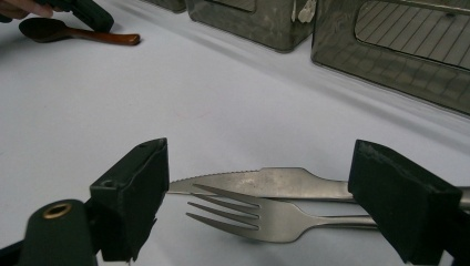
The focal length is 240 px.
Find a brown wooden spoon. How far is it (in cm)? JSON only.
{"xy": [44, 30], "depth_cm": 30.9}
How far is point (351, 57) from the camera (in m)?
0.184
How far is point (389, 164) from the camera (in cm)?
7.3
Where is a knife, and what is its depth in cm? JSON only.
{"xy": [275, 183], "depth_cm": 14.4}
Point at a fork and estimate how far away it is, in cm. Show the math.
Pixel: (278, 222)
Opposite edges: (277, 242), (285, 202)
Size in pixels = √((285 - 277)² + (242 - 202)²) = 41 px
Physical size ≈ 2.2 cm
Distance from the camera = focal length · physical size / size in pixels = 240 · 2.2 / 41 = 12.9 cm
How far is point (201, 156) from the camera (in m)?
0.165
